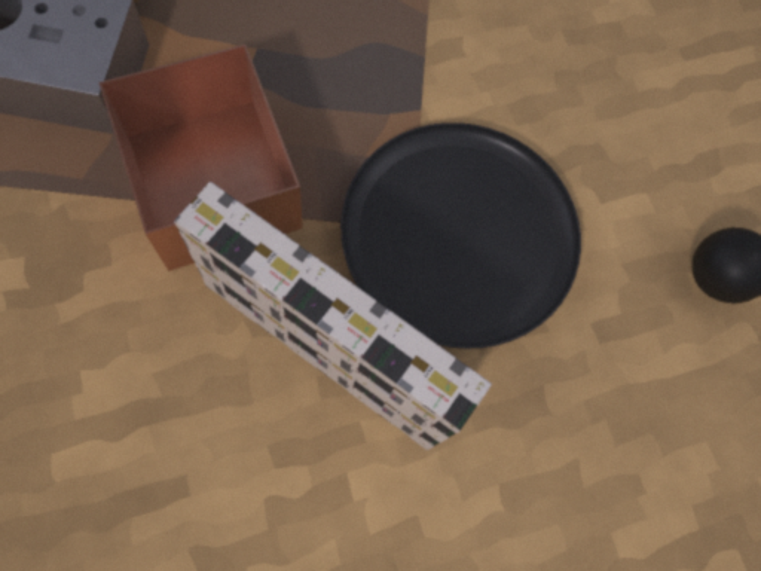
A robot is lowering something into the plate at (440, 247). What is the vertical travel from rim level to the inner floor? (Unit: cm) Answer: 1
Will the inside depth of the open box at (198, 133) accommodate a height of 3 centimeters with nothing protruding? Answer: yes
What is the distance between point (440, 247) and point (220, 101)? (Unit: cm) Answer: 20
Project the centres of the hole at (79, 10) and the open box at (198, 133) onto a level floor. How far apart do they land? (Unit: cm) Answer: 14
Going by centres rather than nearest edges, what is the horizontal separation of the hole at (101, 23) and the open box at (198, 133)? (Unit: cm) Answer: 12
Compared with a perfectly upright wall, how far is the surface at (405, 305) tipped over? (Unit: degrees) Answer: 88
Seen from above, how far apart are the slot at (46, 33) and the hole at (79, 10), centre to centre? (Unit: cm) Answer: 3
